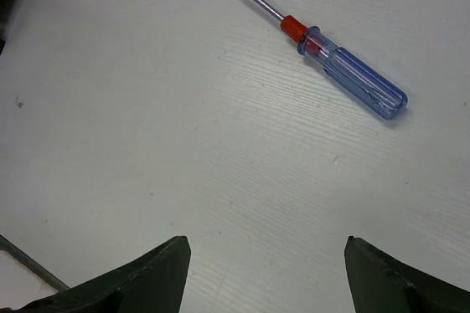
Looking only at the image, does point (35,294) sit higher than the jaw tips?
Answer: no
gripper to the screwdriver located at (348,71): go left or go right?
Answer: right
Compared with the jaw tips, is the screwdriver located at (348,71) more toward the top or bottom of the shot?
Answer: top
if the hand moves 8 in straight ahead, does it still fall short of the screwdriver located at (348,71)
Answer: no
